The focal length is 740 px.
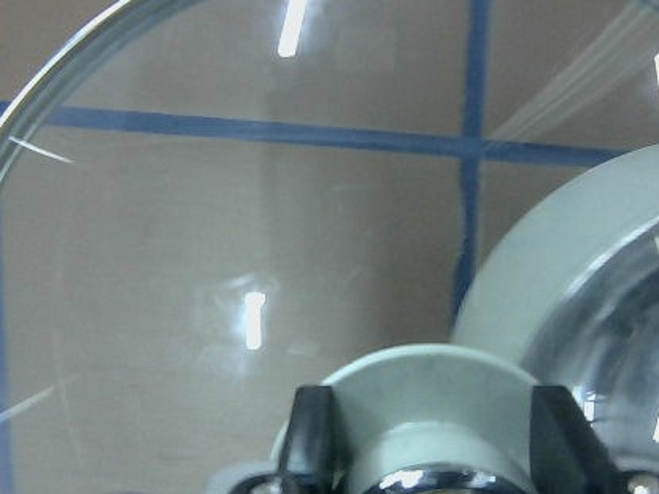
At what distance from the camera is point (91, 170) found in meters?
0.379

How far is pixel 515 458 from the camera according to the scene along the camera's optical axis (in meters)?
0.150

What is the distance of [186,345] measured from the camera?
1.278ft

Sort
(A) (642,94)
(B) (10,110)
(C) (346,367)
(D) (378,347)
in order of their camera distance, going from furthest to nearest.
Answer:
1. (D) (378,347)
2. (A) (642,94)
3. (B) (10,110)
4. (C) (346,367)

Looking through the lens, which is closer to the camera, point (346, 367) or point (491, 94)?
point (346, 367)

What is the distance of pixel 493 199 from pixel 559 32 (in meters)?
0.084

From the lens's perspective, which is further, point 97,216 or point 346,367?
point 97,216

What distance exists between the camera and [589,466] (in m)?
0.117

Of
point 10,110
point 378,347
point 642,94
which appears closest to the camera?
point 10,110

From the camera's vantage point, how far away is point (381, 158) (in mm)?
363

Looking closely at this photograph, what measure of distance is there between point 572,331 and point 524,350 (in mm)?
14

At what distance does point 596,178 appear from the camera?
0.653 ft

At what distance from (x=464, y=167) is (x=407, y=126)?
34 mm

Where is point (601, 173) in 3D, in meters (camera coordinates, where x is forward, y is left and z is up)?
(0.199, -0.074, 0.020)

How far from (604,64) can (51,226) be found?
0.283 metres

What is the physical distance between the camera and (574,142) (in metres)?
0.352

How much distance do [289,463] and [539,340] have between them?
93 millimetres

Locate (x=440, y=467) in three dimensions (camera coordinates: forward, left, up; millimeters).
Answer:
(132, -20, -40)

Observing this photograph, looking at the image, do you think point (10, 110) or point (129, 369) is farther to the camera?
point (129, 369)

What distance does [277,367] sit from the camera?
1.272 ft

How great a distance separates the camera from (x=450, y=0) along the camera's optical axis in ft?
1.135

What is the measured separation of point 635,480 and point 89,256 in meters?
0.326

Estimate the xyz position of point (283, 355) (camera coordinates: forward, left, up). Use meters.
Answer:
(0.386, 0.024, -0.056)
